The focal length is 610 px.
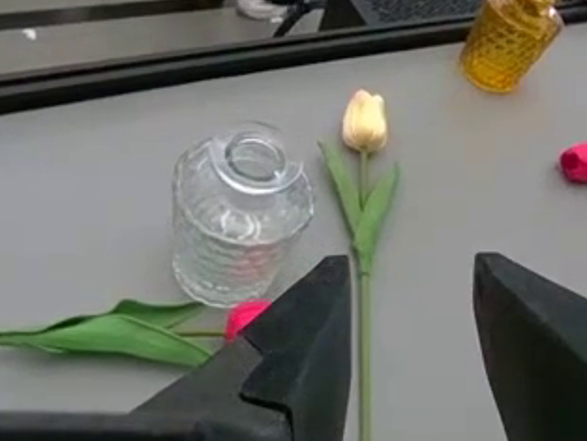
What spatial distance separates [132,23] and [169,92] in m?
1.487

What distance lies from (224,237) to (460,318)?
17.5 centimetres

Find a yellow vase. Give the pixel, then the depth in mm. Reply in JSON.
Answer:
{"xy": [514, 30], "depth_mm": 494}

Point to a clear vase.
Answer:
[246, 212]

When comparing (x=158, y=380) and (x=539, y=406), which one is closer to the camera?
(x=539, y=406)

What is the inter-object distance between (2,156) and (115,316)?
5.21 inches

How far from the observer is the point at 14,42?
163.6 cm

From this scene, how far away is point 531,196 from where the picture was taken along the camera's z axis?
46.7 cm

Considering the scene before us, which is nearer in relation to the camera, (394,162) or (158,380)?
(158,380)

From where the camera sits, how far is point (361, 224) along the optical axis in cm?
39.8

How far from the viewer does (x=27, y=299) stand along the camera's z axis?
328 mm

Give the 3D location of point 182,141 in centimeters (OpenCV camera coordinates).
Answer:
(-7.3, -5.3, 41.4)

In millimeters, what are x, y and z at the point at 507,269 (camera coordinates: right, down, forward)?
(33, 8, 93)

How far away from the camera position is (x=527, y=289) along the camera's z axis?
84mm

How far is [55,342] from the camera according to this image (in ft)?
0.999

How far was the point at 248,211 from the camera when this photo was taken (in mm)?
296

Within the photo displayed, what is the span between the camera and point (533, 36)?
494 millimetres

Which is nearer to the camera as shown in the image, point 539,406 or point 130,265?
point 539,406

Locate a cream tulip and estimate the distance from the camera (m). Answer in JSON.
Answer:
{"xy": [362, 121], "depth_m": 0.435}

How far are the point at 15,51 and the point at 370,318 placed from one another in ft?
5.071
